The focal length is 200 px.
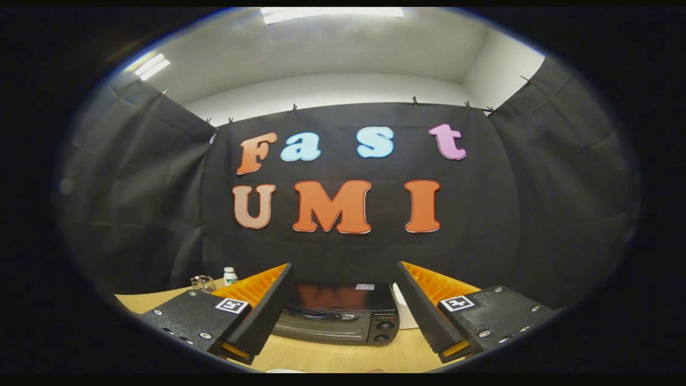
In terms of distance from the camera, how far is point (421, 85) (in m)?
1.919

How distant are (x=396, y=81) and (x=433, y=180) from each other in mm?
1869

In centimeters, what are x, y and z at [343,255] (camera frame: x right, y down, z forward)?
(0.2, 31.9, 82.7)

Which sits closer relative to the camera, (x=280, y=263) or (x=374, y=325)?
(x=374, y=325)

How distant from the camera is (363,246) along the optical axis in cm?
82.4

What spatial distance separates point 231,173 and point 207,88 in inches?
86.23

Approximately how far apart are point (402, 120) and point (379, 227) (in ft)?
2.144

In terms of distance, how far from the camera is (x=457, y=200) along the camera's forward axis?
2.623ft

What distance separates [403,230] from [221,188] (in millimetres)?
1025

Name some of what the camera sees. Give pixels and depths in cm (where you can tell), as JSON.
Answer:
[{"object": "light wooden table", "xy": [329, 355]}, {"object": "small bottle", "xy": [230, 275], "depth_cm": 53.3}, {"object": "black toaster oven", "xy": [341, 316], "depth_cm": 32.4}]

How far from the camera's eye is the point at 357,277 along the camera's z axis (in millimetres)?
794

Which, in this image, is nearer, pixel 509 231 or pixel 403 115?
pixel 509 231

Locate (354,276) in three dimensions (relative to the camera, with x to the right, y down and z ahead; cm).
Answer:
(5.2, 42.3, 79.7)

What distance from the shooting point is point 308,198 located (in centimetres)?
90.7

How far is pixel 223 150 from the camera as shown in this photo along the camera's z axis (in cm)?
105.9

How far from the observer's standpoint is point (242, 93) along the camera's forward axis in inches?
79.73

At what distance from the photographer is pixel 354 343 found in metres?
0.295

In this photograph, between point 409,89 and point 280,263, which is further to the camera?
point 409,89
